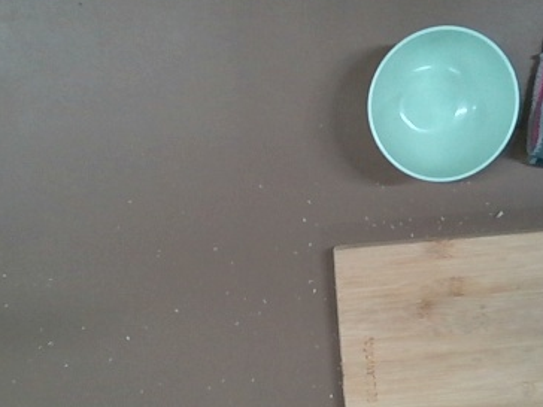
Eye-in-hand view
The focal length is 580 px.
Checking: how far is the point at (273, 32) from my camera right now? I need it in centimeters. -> 49.8
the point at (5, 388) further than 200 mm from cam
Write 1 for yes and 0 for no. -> 1
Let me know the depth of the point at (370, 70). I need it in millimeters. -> 499
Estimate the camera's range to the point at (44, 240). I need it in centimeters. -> 53.9
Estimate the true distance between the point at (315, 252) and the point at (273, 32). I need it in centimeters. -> 19.6
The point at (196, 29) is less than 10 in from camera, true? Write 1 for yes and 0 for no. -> 0
